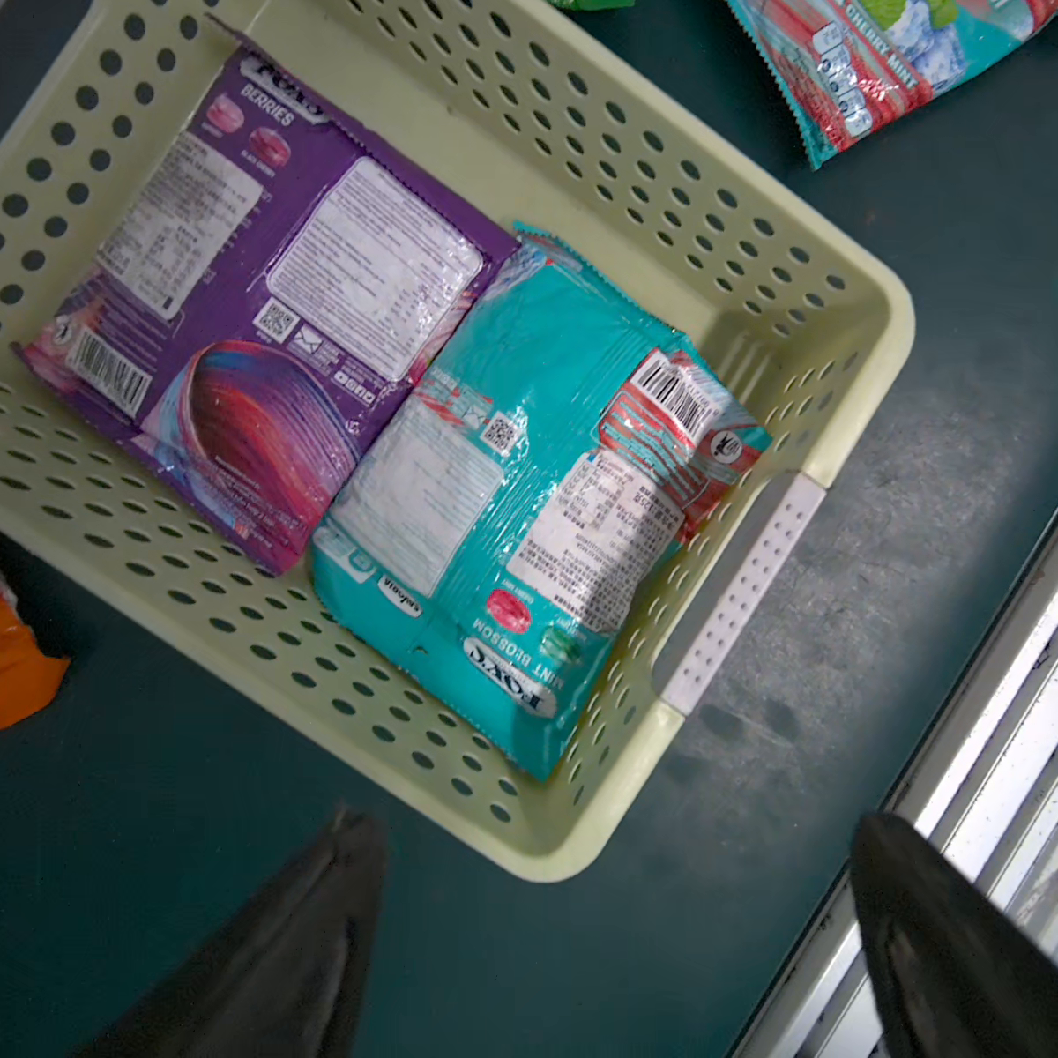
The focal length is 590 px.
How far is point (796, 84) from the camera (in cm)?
24.8
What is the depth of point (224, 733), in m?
0.25
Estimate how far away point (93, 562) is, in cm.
17.2
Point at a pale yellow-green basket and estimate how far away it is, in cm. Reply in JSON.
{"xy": [489, 90], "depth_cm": 22.2}
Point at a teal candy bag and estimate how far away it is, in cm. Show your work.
Location: (566, 446)
Opposite edges: (415, 677), (659, 321)
Size in pixels = √((659 - 415)² + (677 - 321)²) = 432 px
Actual size ≈ 15.8 cm
Depth = focal length · actual size / size in pixels = 590 · 15.8 / 432 = 21.6 cm
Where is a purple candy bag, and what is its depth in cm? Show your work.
Location: (295, 266)
Opposite edges: (152, 467), (384, 140)
Size in pixels = √((384 - 152)² + (467 - 140)²) = 401 px
Actual size ≈ 14.6 cm
Depth = focal length · actual size / size in pixels = 590 · 14.6 / 401 = 21.5 cm
